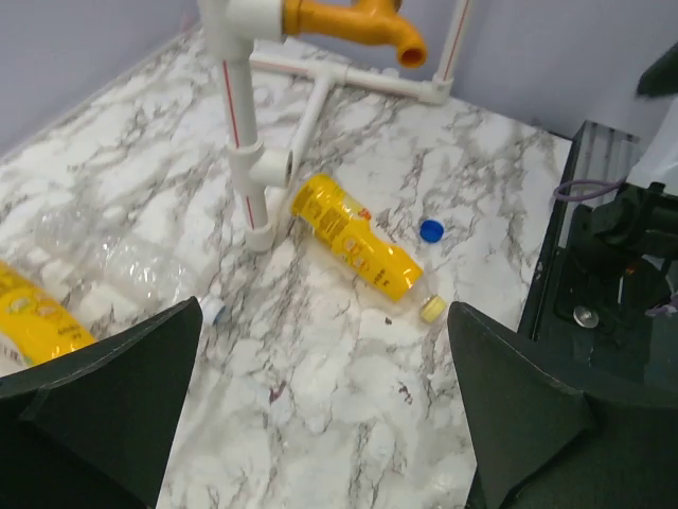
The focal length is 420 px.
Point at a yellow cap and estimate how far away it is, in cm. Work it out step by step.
Pixel: (431, 310)
Edge pixels: (422, 319), (442, 299)
Apparent size = sqrt((442 - 422)**2 + (319 - 299)**2) = 28 px
Actual size ~ 3.2 cm
Depth = focal length * actual size / apparent size = 420 * 3.2 / 28 = 48.0 cm
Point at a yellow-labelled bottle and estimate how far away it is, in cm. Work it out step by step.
Pixel: (337, 220)
Edge pixels: (303, 186), (439, 315)
Apparent size = sqrt((439 - 303)**2 + (315 - 186)**2) = 187 px
Actual size ~ 21.5 cm
Depth = focal length * actual size / apparent size = 420 * 21.5 / 187 = 48.3 cm
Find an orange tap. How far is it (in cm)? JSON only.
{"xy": [373, 23], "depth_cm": 26.9}
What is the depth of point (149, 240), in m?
0.515
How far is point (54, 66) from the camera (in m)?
0.597
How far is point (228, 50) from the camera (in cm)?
28.6
